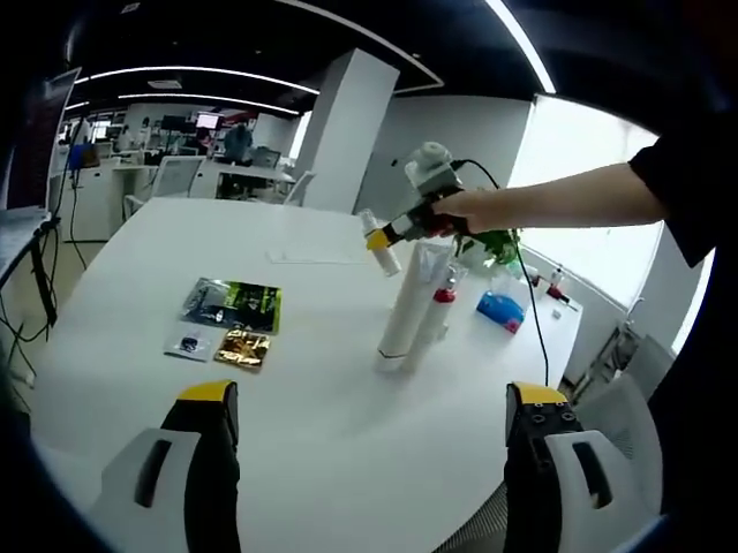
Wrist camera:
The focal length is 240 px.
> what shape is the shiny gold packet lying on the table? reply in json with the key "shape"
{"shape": "rectangular"}
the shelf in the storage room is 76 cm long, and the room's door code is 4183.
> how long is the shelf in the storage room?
the storage room shelf is 76 cm long.
> Please tell me the depth of the gold sachet at <242, 348> as seen from the camera. In inches, please. Answer in JSON.
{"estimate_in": 10.7}
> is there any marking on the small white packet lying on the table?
yes, it has a small dark mark printed on it.
> Pixel <451, 125> closer than 200 in to the lens? Answer in JSON.
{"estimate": true}
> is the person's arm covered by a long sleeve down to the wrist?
no, the forearm is bare
